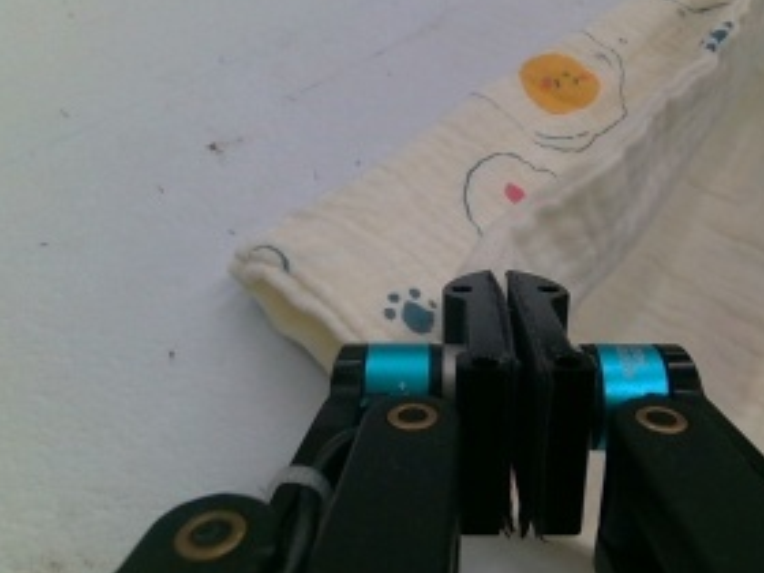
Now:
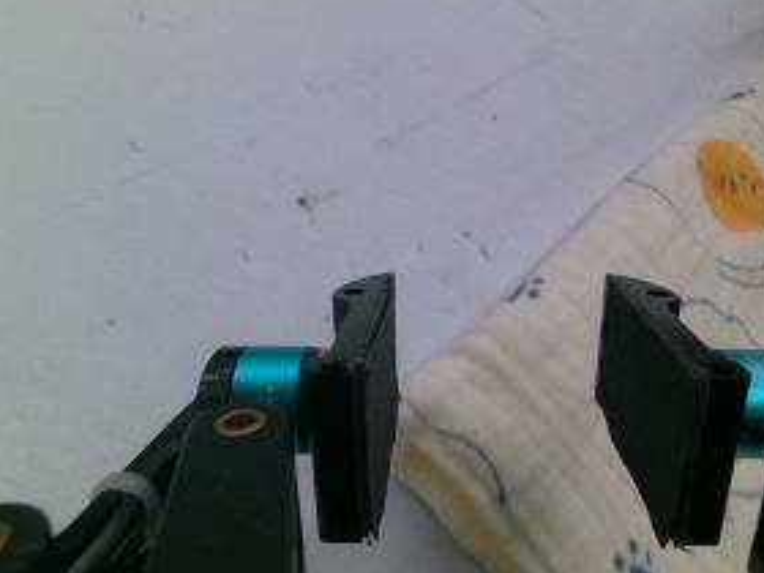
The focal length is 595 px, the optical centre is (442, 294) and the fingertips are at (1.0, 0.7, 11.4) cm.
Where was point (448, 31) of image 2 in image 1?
[350, 9]
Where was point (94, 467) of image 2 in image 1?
[33, 348]
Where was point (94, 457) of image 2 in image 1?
[27, 340]
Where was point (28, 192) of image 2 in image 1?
out of view
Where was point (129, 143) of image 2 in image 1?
[60, 112]
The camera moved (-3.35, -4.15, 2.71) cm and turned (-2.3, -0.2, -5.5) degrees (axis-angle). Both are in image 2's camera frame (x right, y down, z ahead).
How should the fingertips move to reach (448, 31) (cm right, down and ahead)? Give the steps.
In image 1: (350, 9)
Lens distortion: small
Corrected for the turn = (350, 9) rotated by (2.3, 0.2, 5.5) degrees = (380, -28)
Parallax in x = 380 - 448 = -68 px
Pixels from centre = 380 - 442 = -62 px
Depth = (focal length · move right - pixels from centre · move ahead) / parallax = (595 · (-3.35) - (-62) · 2.71) / (-68) = (-1993.25 - (-168.02)) / (-68) = -1825.23 / (-68) = 26.8 cm
Right of the camera ≈ 0.3 cm
Down from the camera ≈ -12.0 cm
From the fingertips = (right, down, depth) - fingertips = (0.3, -12.0, 26.8) - (1.0, 0.7, 11.4) = (-0.7, -12.7, 15.4) cm
Is that point where the fingertips would close? no
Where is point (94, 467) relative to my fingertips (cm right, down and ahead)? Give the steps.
In image 1: (33, 348)
Lens distortion: small
Corrected for the turn = (33, 348) rotated by (2.3, 0.2, 5.5) degrees = (35, 285)
Parallax in y = 285 - 467 = -182 px
Pixels from centre = 285 - 294 = -9 px
Depth = (focal length · move down - pixels from centre · move ahead) / parallax = (595 · (-4.15) - (-9) · 2.71) / (-182) = (-2469.25 - (-24.39)) / (-182) = -2444.86 / (-182) = 13.4 cm
Right of the camera = (x - centre x) · depth / focal length = (94 - 442) · 13.4 / 595 = -7.8 cm
Down from the camera = (y - centre y) · depth / focal length = (467 - 294) · 13.4 / 595 = 3.9 cm
From the fingertips = (right, down, depth) - fingertips = (-7.8, 3.9, 13.4) - (1.0, 0.7, 11.4) = (-8.8, 3.2, 2.0) cm
Is that point where the fingertips would close? no
